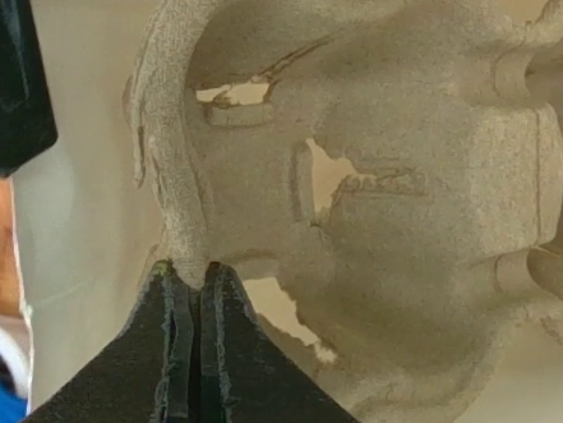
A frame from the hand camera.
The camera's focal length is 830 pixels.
(1) Does pixel 273,146 lie farther from the camera than pixel 27,30? Reply YES or NO.
Solution: YES
(2) Let me know the depth of pixel 350,329. [mm]
Solution: 174
(3) What is the depth value of the grey-brown pulp cup tray near 420,169? [mm]
Solution: 169
(4) Distance of the grey-brown pulp cup tray near 420,169 relative to pixel 524,150? [mm]
Solution: 22
